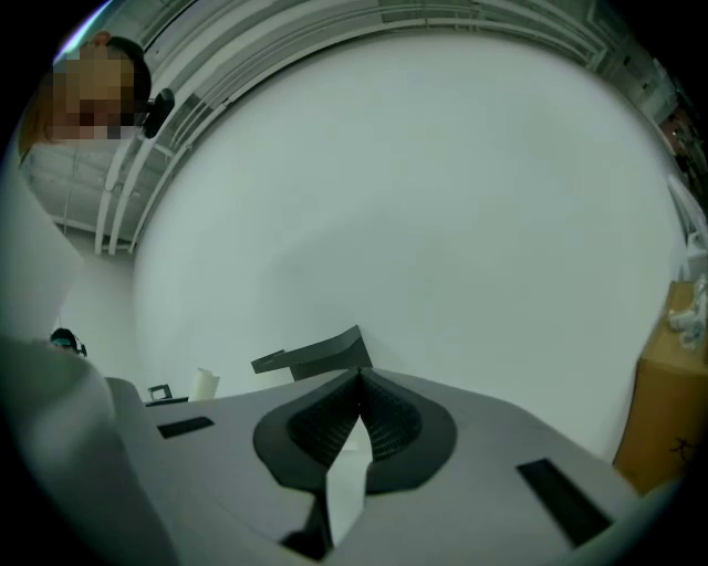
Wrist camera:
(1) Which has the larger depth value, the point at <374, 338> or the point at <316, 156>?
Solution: the point at <316, 156>
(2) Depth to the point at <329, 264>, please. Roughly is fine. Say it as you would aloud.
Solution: twelve inches
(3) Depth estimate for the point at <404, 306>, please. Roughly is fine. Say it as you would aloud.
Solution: eleven inches
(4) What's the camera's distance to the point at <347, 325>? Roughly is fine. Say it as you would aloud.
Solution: twelve inches
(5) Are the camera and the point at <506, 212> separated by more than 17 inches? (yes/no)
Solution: no
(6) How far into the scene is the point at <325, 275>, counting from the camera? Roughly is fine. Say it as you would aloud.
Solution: twelve inches
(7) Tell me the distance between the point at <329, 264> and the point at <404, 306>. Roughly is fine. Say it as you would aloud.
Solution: six inches
